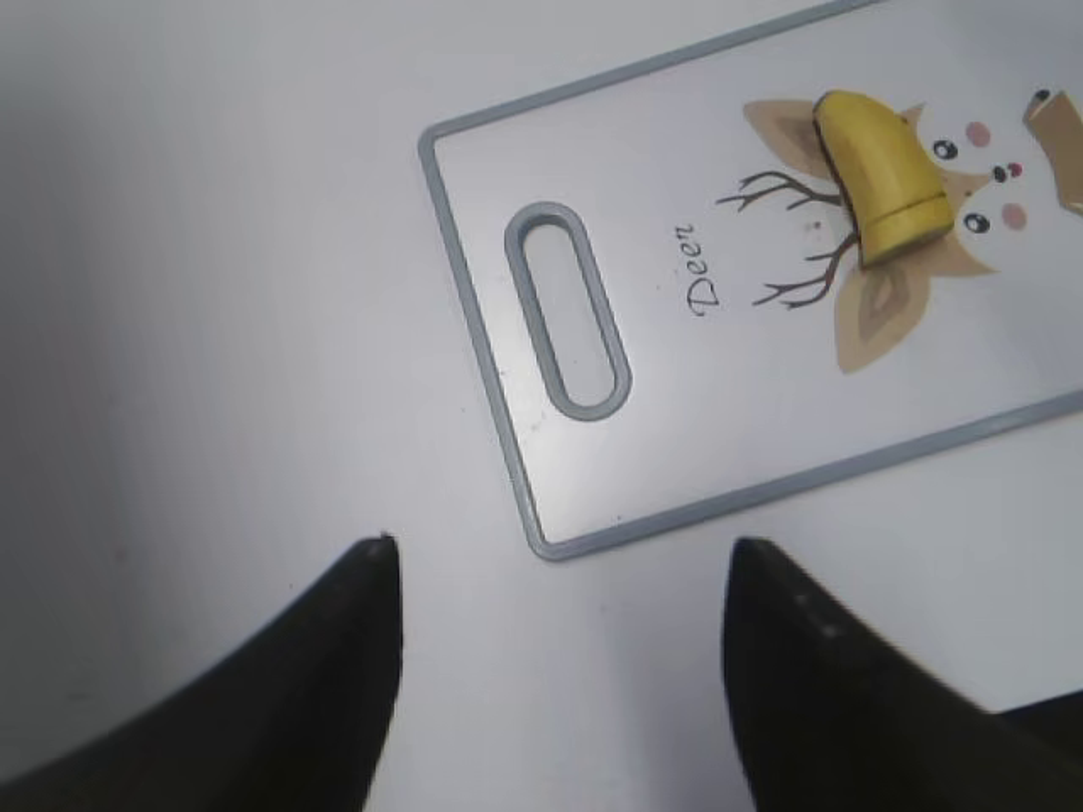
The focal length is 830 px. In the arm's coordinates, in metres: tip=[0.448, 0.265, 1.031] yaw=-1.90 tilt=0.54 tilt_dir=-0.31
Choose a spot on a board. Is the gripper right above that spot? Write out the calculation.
Board: pixel (772, 371)
Going straight down, the gripper lands at: (552, 545)
Error right in the image: about 0.097 m
Error up in the image: about 0.078 m
Image right, in the arm's axes = (cos(yaw), sin(yaw)) = (cos(-1.90), sin(-1.90)) = (-0.323, -0.946)
Image up, in the arm's axes = (-sin(yaw), cos(yaw)) = (0.946, -0.323)
Move = error right * image right + error up * image up = 0.097 * (-0.323, -0.946) + 0.078 * (0.946, -0.323) = (0.042, -0.117) m
New position = tip + move = (0.448, 0.265) + (0.042, -0.117) = (0.490, 0.148) m
Length of the move = sqrt(0.042^2 + (-0.117)^2) = 0.124 m
Lined up (within 0.02 m)? 0.124 >= 0.02, so no
